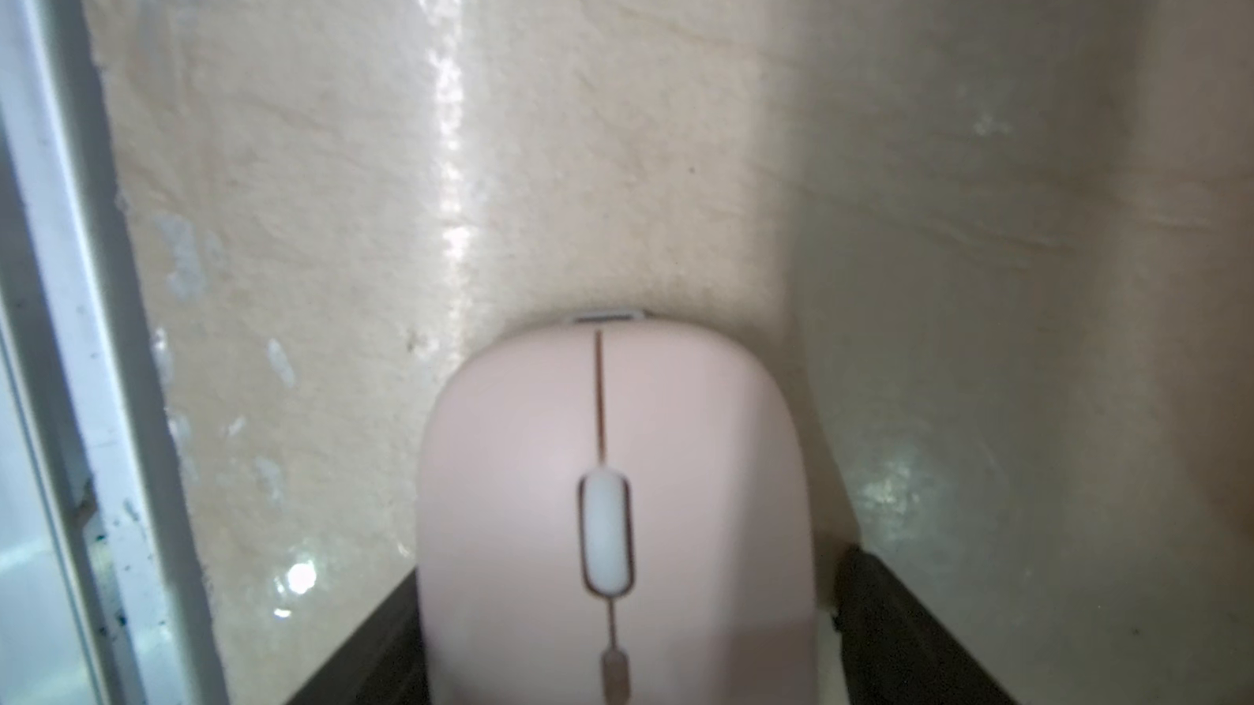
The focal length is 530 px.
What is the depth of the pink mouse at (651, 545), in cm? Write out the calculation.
Physical size: about 5.5 cm
Endpoints: (417, 545), (812, 545)
Size in the image = 812 - 417 = 395 px
Depth = focal length * physical size / size in the image = 530 * 5.5 / 395 = 7.4 cm
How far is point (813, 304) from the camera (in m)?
0.085
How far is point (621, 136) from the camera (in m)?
0.079
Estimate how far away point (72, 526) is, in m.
0.096
